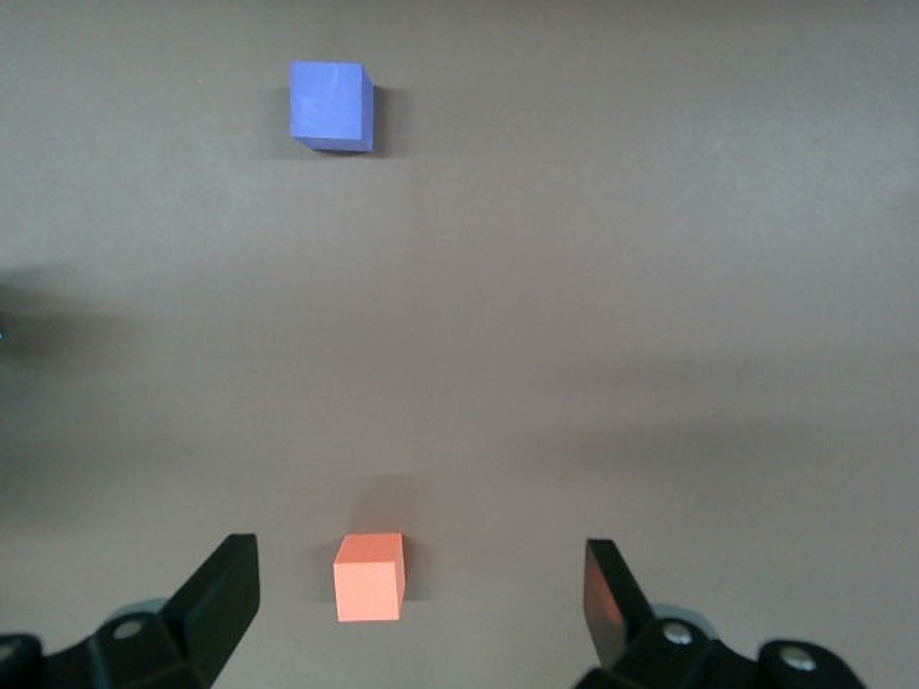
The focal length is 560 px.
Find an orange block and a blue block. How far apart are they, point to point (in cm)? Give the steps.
Orange block: pixel (368, 566), depth: about 53.7 cm
Blue block: pixel (330, 92), depth: about 45.7 cm
Offset in the image plane: about 42.4 cm
Depth offset = 53.7 - 45.7 = 8.0 cm
Straight-line distance = sqrt(offset in the image plane^2 + depth offset^2) = sqrt(42.4^2 + 8.0^2) = 43.1 cm
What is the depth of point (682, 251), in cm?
53.9
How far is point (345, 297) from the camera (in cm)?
54.5
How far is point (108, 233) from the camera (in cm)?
53.2
